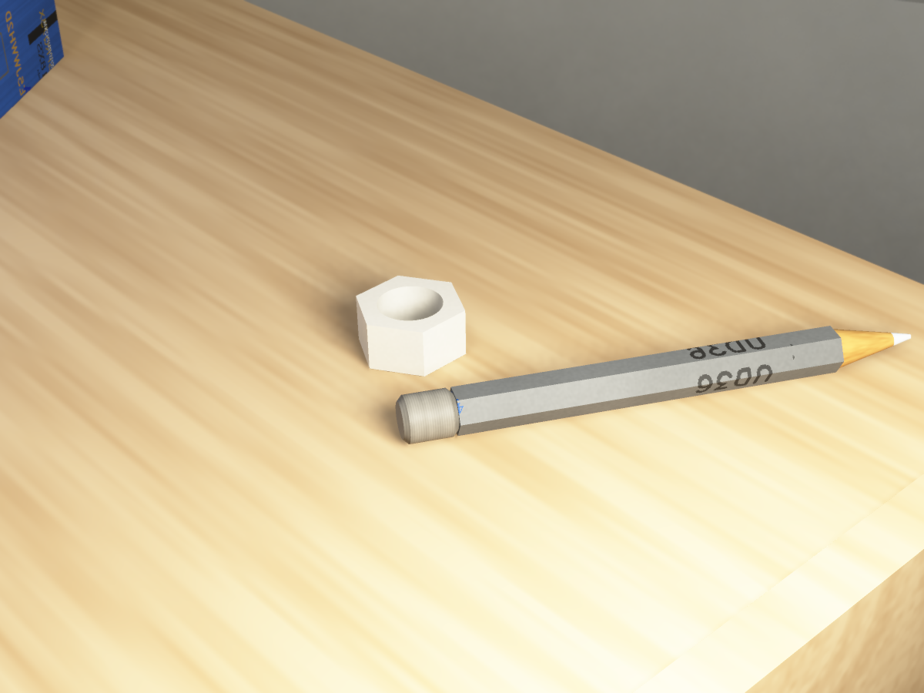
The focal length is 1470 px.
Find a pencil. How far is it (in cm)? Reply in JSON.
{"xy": [633, 382], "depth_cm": 26.8}
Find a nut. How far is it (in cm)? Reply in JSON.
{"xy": [411, 337], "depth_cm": 27.8}
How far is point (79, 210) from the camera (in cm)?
34.3
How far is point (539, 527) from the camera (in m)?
0.244
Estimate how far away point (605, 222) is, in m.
0.334
